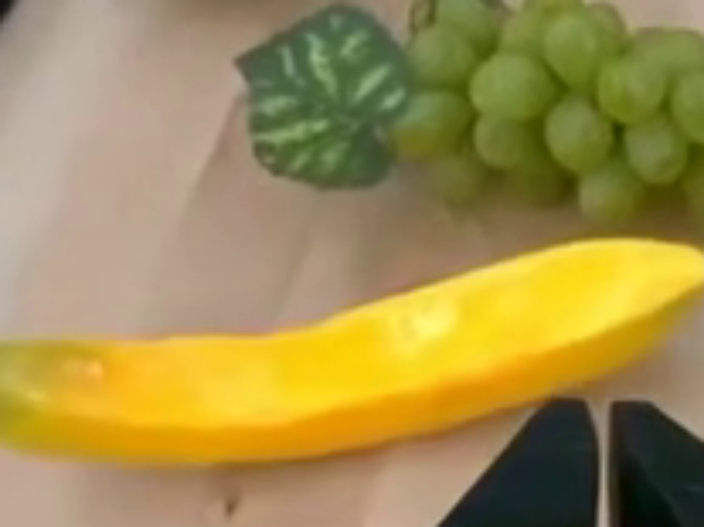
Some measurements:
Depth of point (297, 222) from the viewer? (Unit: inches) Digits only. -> 13.8
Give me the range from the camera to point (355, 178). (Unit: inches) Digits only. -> 12.4
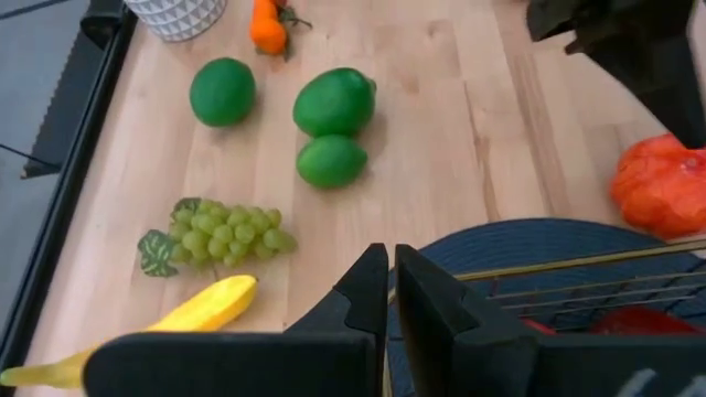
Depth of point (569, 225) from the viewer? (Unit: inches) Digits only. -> 11.7
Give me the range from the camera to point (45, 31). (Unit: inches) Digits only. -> 96.0
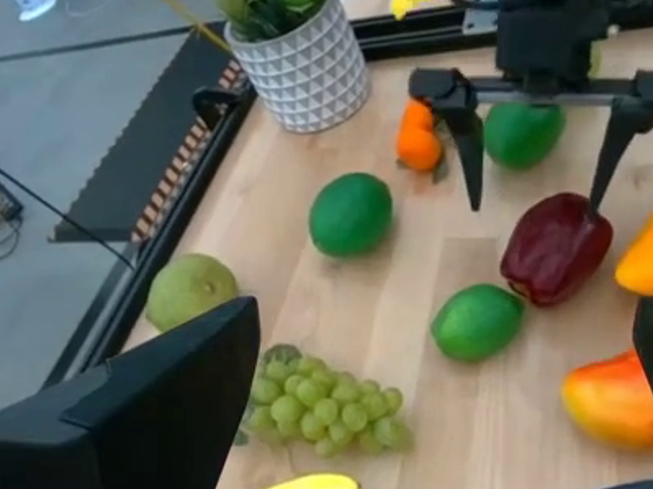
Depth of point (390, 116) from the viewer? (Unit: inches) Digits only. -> 23.6
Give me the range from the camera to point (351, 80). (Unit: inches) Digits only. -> 23.6
